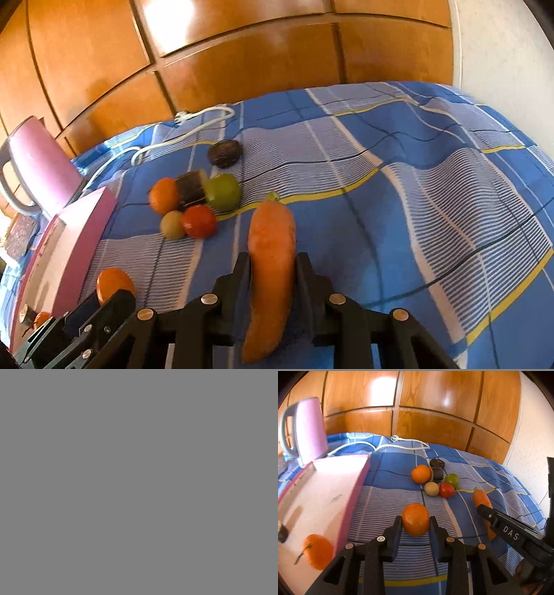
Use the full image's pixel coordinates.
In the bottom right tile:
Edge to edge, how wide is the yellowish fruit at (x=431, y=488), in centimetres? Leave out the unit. 2.7
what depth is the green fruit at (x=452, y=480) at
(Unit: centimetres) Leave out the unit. 20.4
